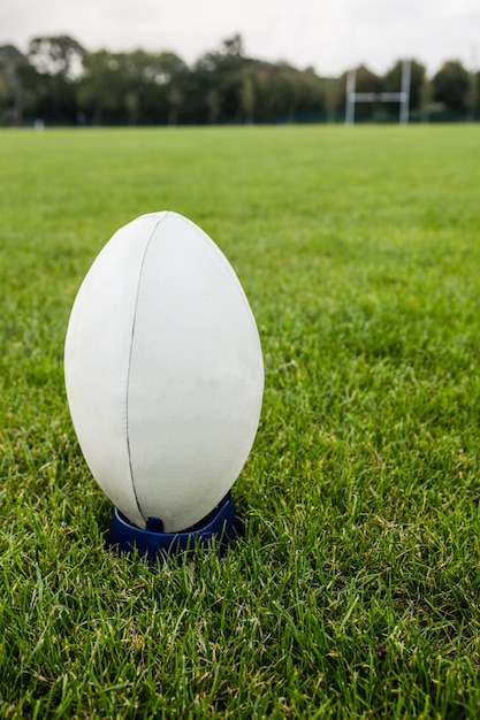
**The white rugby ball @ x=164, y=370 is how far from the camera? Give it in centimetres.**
84.4 centimetres

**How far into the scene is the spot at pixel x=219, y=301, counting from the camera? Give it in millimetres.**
848 millimetres

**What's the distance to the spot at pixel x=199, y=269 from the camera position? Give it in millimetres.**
847 millimetres

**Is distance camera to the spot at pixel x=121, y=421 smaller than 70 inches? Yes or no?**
yes

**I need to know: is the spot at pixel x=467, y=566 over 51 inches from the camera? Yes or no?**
no

